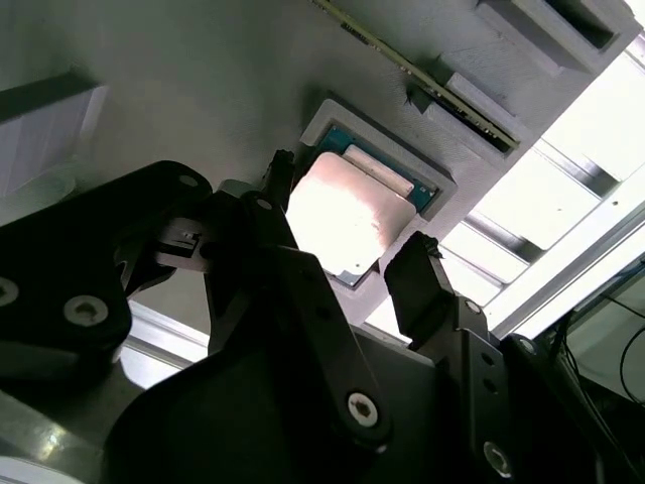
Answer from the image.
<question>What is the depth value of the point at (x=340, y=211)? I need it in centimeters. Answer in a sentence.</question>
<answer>The point at (x=340, y=211) lies at roughly 14.8 cm from the camera.</answer>
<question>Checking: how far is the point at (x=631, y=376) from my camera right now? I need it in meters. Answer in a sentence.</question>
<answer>The z-distance from the camera to the point at (x=631, y=376) is 1.225 m.</answer>
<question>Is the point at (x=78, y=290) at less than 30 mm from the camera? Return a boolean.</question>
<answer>false</answer>
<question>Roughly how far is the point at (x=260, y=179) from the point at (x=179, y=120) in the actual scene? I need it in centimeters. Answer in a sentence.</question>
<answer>Going straight from the point at (x=260, y=179) to the point at (x=179, y=120) covers 3.7 cm.</answer>
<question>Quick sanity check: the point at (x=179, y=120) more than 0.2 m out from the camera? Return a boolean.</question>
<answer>false</answer>
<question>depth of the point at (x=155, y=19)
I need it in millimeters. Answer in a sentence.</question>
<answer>Looking through the camera, the point at (x=155, y=19) is about 131 mm away.</answer>
